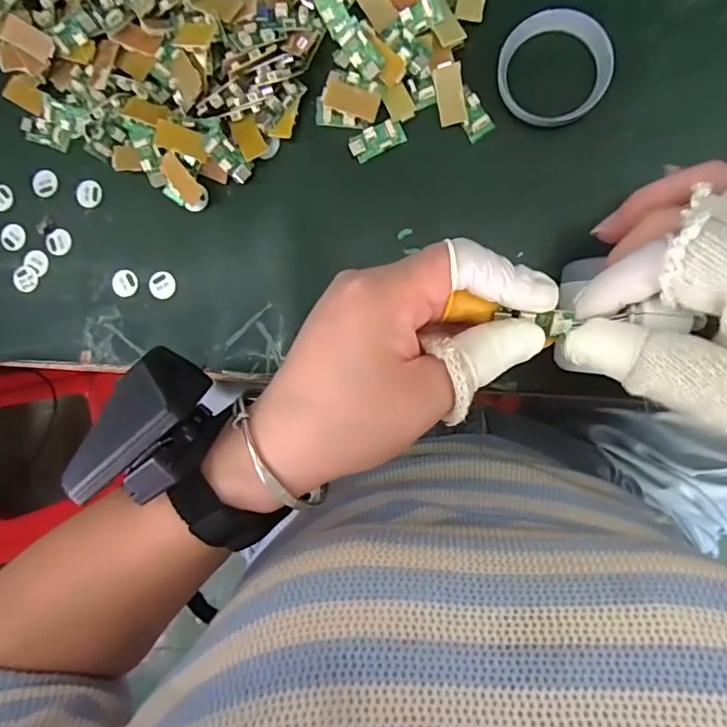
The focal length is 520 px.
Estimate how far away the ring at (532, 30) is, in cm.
28.7
